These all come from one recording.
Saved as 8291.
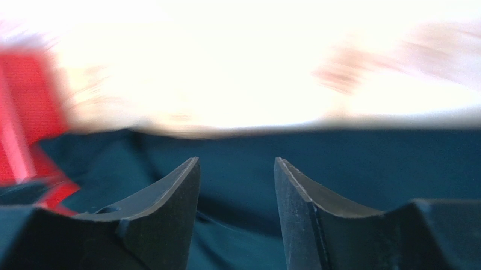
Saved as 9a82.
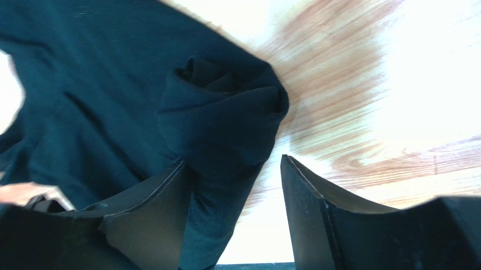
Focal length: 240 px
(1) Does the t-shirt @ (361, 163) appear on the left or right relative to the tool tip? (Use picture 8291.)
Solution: right
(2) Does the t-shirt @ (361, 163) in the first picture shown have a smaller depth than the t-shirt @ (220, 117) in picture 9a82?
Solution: no
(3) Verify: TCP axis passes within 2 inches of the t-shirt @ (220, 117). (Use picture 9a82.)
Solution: yes
